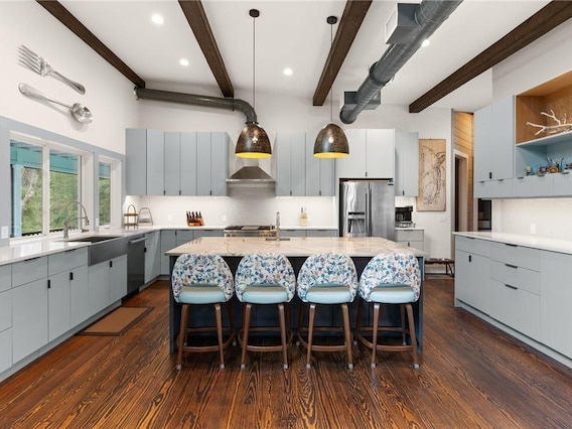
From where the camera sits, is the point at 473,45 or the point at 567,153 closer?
the point at 567,153

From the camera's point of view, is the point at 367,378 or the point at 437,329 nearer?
the point at 367,378

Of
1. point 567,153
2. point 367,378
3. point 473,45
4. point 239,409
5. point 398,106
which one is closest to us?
point 239,409

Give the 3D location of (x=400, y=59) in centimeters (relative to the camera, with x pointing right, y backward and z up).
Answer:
(115, -334, 156)

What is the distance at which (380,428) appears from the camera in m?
1.90

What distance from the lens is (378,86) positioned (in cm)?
401

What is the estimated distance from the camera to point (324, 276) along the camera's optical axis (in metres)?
2.56

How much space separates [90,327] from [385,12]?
4464 millimetres

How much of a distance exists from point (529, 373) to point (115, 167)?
576 cm

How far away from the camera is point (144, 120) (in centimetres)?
596

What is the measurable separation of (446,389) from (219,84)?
16.3 feet

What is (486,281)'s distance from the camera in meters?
3.60

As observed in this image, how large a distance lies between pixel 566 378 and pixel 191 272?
2914 mm

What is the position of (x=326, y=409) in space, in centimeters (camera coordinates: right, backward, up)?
(25, -206, -122)

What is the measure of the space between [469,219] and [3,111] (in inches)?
298

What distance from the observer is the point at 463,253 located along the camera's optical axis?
401 cm

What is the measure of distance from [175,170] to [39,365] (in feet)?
11.9

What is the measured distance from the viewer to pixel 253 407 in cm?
208

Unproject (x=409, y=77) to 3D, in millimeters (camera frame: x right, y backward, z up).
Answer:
(1843, -4971, 2058)

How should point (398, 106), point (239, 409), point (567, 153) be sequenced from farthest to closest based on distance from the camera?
point (398, 106)
point (567, 153)
point (239, 409)

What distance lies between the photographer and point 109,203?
5276mm

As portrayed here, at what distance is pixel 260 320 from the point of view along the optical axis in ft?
10.2

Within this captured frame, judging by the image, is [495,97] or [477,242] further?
[495,97]
